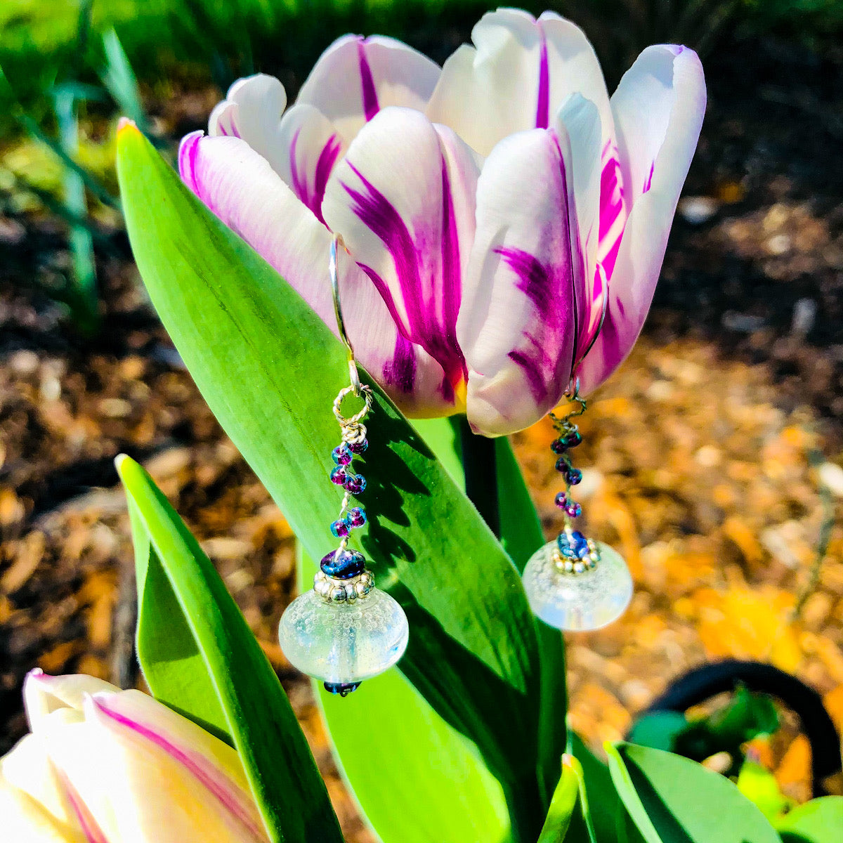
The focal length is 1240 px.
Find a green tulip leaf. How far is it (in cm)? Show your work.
Position in the image: (294, 445)
Edge pixels: (122, 131), (537, 819)
Apparent size = sqrt((537 - 122)^2 + (819 - 131)^2) = 803 px
Physical size ≈ 10.0 cm
Distance = focal length * physical size / apparent size = 1240 * 10.0 / 803 = 15.4 cm
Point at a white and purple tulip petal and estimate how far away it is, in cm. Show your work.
Position in the image: (650, 190)
Edge pixels: (595, 387), (674, 48)
Apparent size = sqrt((674 - 595)^2 + (387 - 48)^2) = 348 px
Physical size ≈ 4.1 cm
Distance = focal length * physical size / apparent size = 1240 * 4.1 / 348 = 14.6 cm
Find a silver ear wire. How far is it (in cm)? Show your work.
Position in the image: (338, 313)
Edge pixels: (334, 234), (355, 395)
Apparent size = sqrt((355 - 334)^2 + (395 - 234)^2) = 162 px
Physical size ≈ 1.9 cm
Distance = focal length * physical size / apparent size = 1240 * 1.9 / 162 = 14.5 cm
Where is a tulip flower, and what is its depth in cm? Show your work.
Position in the image: (465, 203)
Edge pixels: (183, 178), (667, 224)
Apparent size = sqrt((667 - 183)^2 + (224 - 178)^2) = 486 px
Physical size ≈ 5.7 cm
Distance = focal length * physical size / apparent size = 1240 * 5.7 / 486 = 14.5 cm
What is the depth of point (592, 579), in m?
0.177
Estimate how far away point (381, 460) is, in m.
0.152
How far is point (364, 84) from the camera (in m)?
0.171
